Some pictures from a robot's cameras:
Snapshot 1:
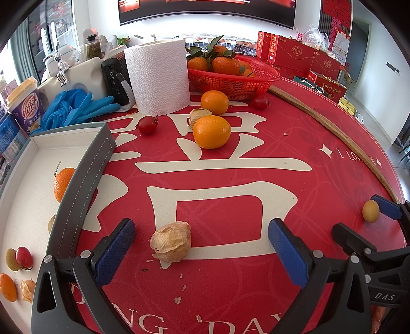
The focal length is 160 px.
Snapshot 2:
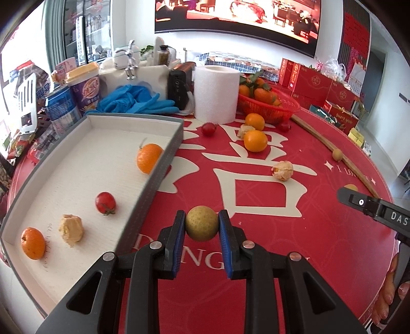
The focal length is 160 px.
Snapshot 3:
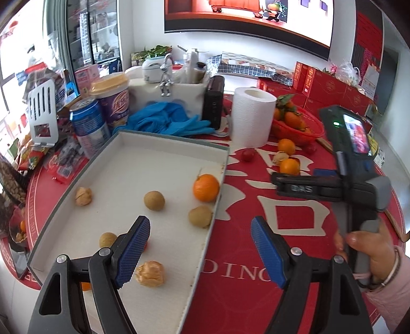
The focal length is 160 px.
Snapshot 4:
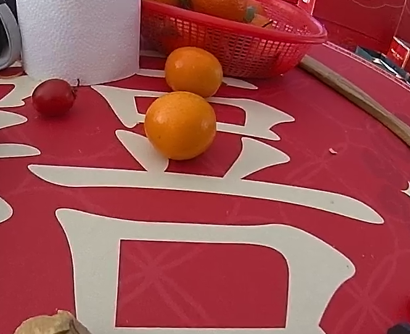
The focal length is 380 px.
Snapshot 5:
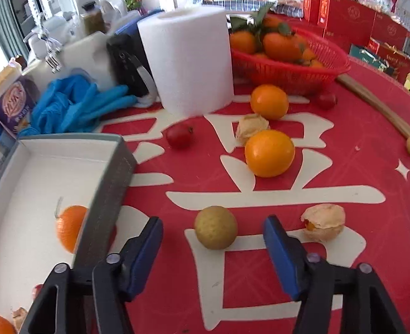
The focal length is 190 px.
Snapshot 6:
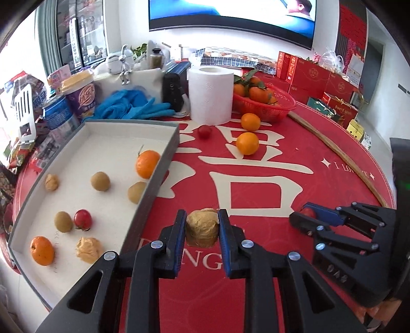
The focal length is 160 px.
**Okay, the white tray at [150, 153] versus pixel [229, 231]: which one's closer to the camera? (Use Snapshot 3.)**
pixel [229, 231]

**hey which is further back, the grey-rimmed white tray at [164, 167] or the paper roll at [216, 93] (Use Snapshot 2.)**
paper roll

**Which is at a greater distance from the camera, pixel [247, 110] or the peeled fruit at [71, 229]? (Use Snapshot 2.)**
pixel [247, 110]

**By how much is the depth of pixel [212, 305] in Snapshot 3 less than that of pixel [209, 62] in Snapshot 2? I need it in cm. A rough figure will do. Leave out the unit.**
110

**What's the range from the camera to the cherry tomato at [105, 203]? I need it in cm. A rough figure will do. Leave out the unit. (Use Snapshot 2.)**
14

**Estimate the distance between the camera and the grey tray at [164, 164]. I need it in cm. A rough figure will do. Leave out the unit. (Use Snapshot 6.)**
19

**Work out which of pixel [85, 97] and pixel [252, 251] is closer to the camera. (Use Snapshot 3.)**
pixel [252, 251]

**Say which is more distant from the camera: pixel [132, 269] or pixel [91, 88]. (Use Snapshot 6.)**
pixel [91, 88]

